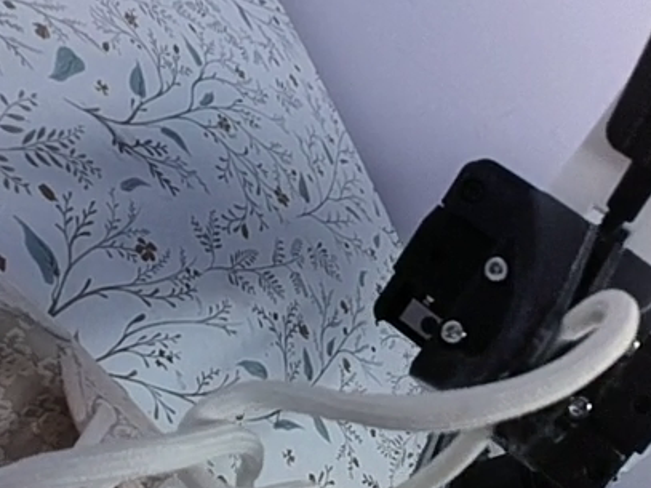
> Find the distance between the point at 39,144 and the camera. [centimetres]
23.1 cm.
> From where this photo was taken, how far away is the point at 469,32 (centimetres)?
65.1 cm.
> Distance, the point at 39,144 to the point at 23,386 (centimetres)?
13.7 cm.
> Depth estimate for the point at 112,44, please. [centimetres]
31.5 cm.
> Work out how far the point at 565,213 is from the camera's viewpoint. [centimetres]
13.9 cm.
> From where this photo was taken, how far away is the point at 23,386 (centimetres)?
13.8 cm.
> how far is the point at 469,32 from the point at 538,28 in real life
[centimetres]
9.0 cm.
